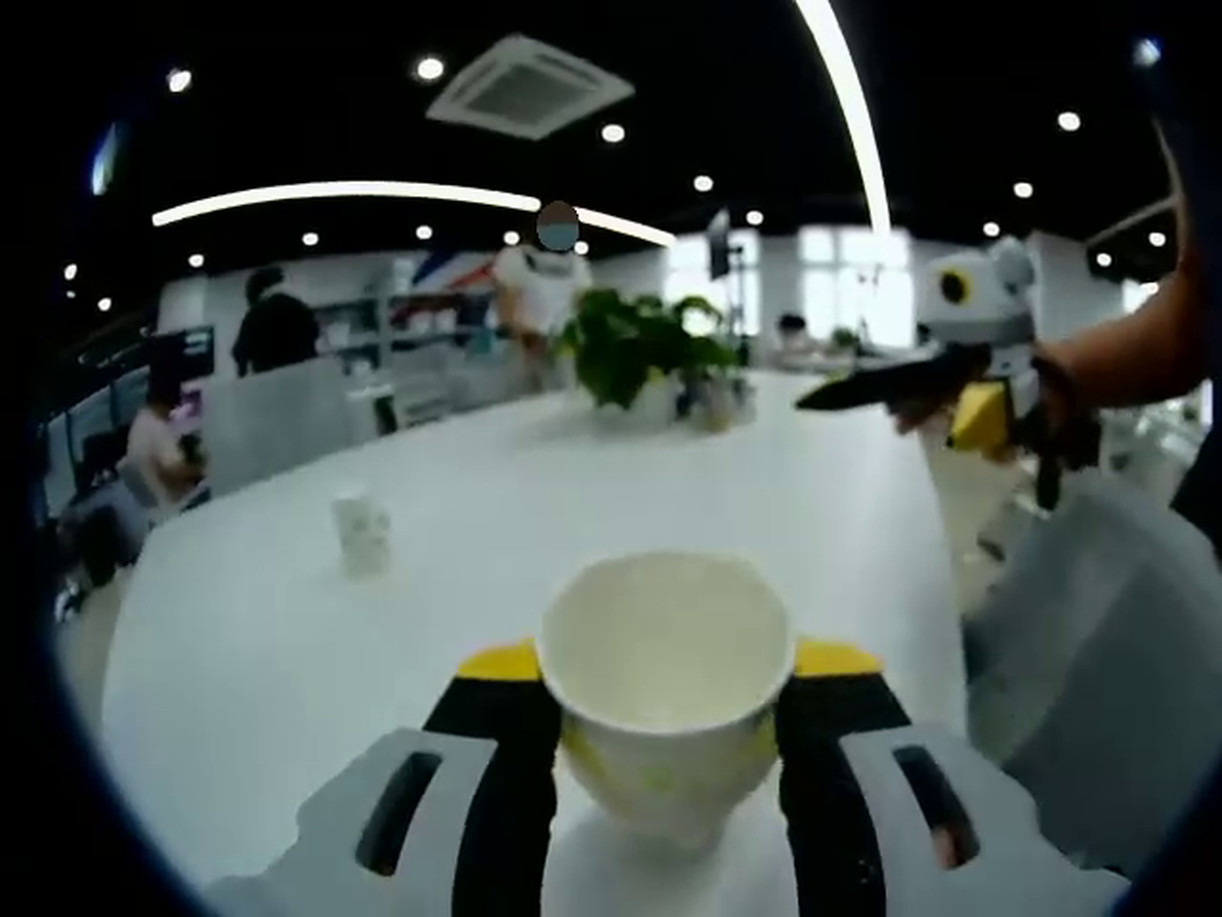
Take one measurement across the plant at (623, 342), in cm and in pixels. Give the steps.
True span ≈ 30.0 cm
Edges: (576, 363), (711, 306)
Apparent span = √((711 - 576)² + (363 - 306)²) = 147 px
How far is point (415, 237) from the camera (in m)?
4.179
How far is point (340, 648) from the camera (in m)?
0.227
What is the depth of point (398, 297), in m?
4.141
